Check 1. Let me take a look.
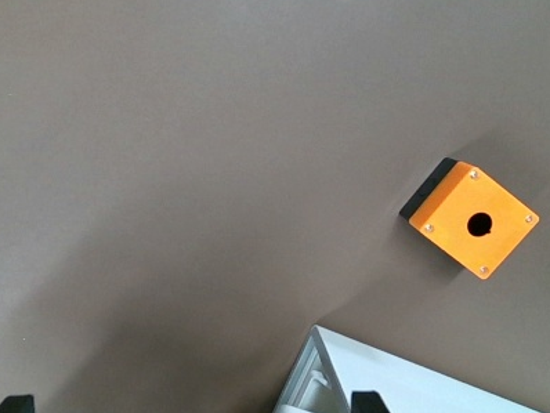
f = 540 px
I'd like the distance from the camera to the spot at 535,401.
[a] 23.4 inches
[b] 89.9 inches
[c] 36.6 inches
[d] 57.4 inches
a
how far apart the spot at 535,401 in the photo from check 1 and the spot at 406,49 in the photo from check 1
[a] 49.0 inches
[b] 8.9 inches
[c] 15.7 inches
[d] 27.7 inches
c
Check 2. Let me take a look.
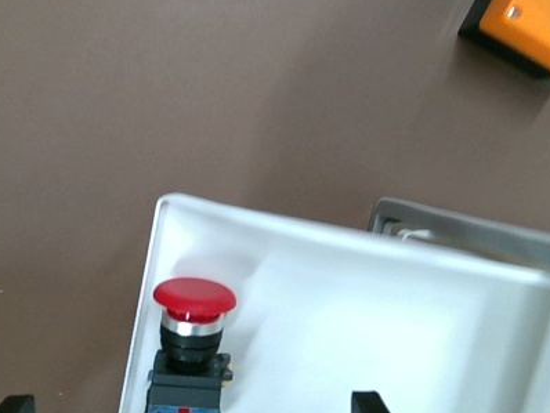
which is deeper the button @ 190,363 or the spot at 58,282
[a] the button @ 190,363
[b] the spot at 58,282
b
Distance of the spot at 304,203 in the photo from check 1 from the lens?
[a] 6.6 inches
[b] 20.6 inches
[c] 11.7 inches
b
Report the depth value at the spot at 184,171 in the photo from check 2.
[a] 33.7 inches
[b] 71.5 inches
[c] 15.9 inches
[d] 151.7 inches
c
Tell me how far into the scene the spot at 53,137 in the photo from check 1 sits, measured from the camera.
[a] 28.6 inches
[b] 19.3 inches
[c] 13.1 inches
b
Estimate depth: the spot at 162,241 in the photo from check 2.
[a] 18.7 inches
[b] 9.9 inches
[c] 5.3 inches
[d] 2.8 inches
b
